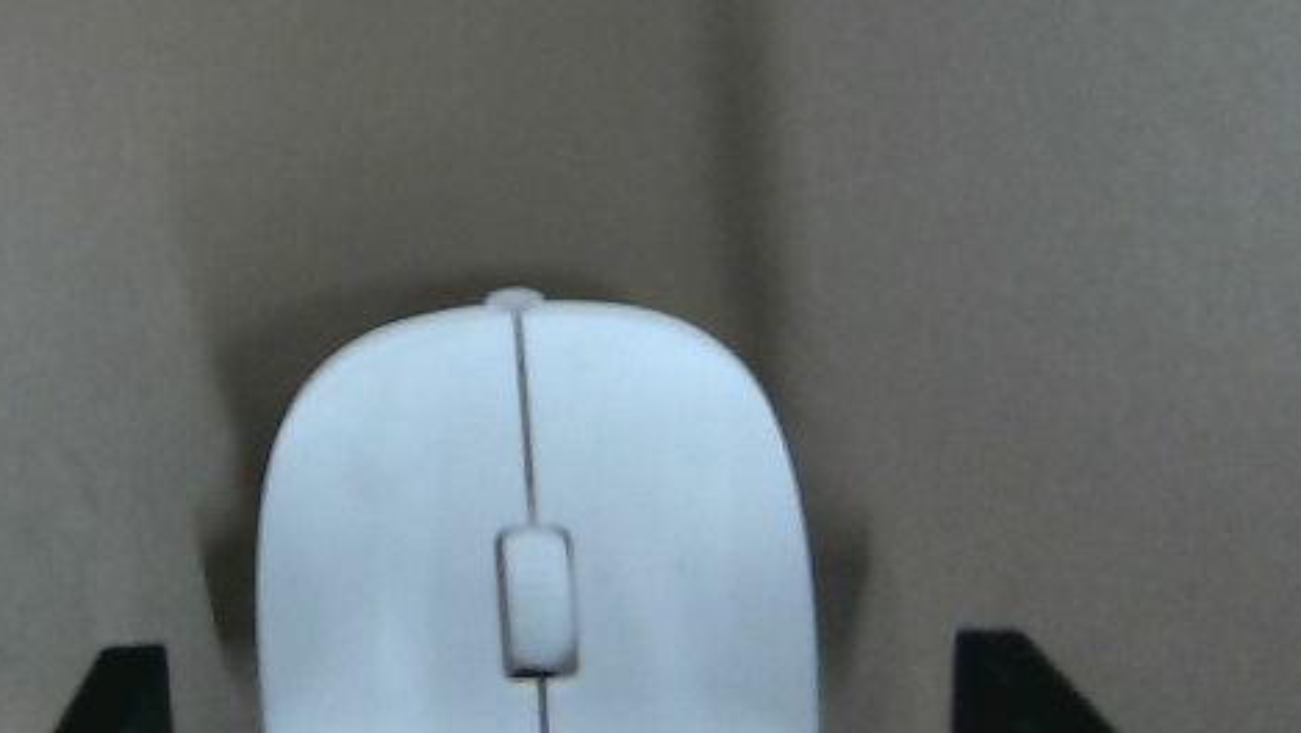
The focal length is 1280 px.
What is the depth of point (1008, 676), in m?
0.133
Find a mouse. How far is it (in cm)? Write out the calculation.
Pixel: (536, 601)
Edge pixels: (259, 577), (811, 577)
Size in the image = 811 - 259 = 552 px
Real size ≈ 5.6 cm
Depth = focal length * real size / size in the image = 1280 * 5.6 / 552 = 13.0 cm
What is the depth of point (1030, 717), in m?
0.126
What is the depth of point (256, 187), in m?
0.138
